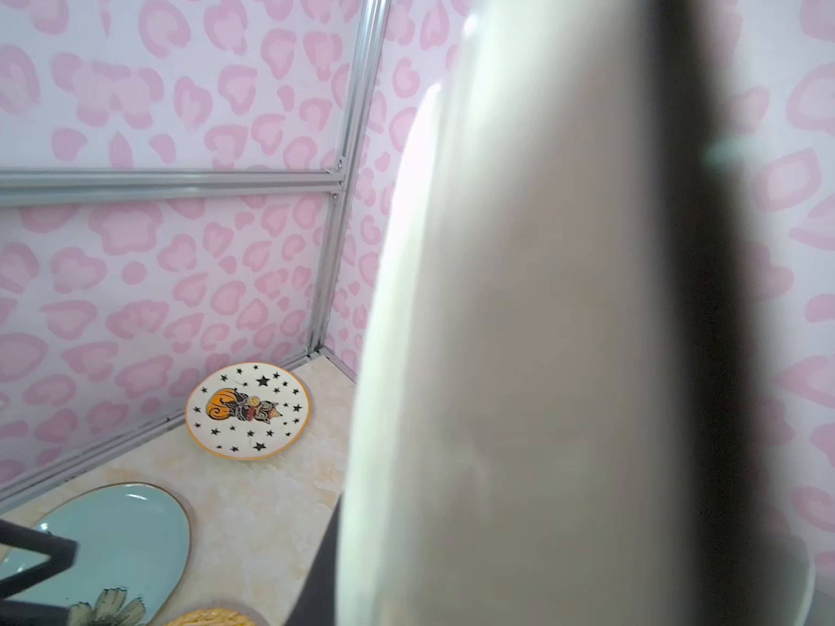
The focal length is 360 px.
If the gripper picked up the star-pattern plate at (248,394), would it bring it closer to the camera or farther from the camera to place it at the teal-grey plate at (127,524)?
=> Closer
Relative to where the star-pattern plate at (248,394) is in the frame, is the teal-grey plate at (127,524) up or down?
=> Down
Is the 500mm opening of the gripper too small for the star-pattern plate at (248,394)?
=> No
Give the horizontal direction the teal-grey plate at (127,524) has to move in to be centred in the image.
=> Right
